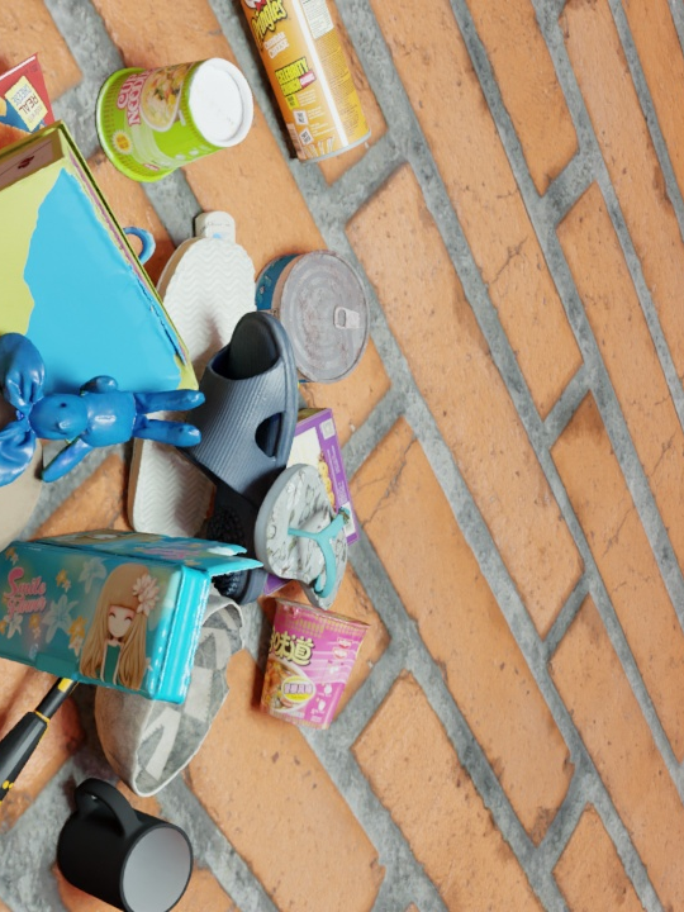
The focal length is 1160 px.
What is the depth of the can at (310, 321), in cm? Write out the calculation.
Endpoints: (318, 249), (319, 383)
True size ≈ 13.2 cm
Size in the image = √((319 - 318)² + (383 - 249)²) = 134 px
Distance = focal length · true size / size in the image = 1160 · 13.2 / 134 = 114.3 cm
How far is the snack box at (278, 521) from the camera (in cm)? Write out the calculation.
Endpoints: (324, 408), (324, 609)
True size ≈ 19.5 cm
Size in the image = 609 - 408 = 201 px
Distance = focal length · true size / size in the image = 1160 · 19.5 / 201 = 112.5 cm
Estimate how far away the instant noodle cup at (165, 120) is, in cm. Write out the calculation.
Endpoints: (95, 120), (252, 120)
True size ≈ 13.2 cm
Size in the image = 252 - 95 = 157 px
Distance = focal length · true size / size in the image = 1160 · 13.2 / 157 = 97.5 cm
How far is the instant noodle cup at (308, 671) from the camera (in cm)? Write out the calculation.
Endpoints: (324, 610), (292, 723)
True size ≈ 11.4 cm
Size in the image = √((324 - 292)² + (723 - 610)²) = 117 px
Distance = focal length · true size / size in the image = 1160 · 11.4 / 117 = 113.0 cm
